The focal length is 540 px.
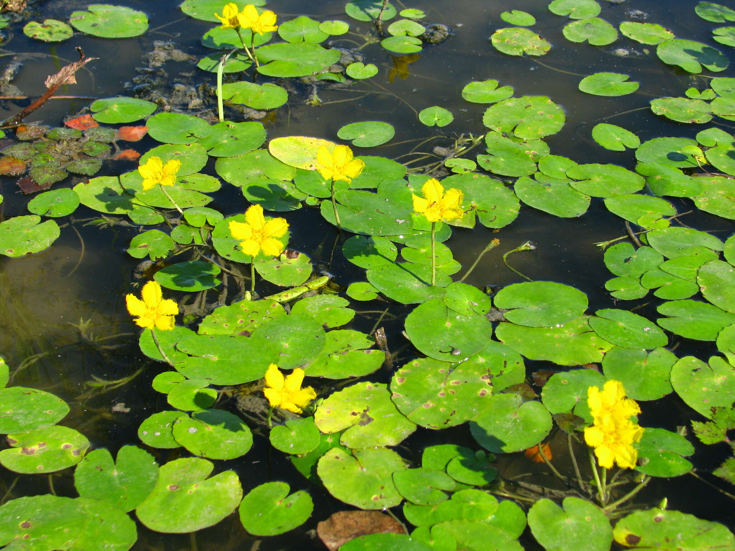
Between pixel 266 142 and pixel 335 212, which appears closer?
pixel 335 212

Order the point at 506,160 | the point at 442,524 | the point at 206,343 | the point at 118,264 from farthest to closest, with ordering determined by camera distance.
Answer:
the point at 506,160 > the point at 118,264 > the point at 206,343 > the point at 442,524

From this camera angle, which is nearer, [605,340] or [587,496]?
[587,496]

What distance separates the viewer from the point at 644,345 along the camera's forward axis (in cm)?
241

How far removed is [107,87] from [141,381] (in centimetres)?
264

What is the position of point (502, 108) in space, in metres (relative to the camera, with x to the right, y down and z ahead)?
(0.94, -1.16, 3.77)

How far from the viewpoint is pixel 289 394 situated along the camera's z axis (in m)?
1.96

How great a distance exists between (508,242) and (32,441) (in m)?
2.39

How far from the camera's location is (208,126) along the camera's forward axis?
359 cm

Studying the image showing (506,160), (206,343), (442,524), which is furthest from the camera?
(506,160)

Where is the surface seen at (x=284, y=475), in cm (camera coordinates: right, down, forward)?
(-32, 76, 206)

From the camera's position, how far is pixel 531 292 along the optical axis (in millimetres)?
2648

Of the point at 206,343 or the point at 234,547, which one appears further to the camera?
the point at 206,343

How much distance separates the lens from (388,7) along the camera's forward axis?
4.81 meters

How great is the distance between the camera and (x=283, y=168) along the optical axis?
3.30 m

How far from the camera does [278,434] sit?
212 cm

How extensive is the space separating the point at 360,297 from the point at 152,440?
1.10 meters

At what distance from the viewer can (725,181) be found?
10.7 feet

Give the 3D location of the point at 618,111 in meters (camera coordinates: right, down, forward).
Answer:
(1.77, -1.16, 3.83)

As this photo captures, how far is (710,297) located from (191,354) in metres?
2.44

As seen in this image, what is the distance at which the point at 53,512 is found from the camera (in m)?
1.89

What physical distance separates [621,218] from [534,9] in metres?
2.66

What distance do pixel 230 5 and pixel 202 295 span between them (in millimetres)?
2258
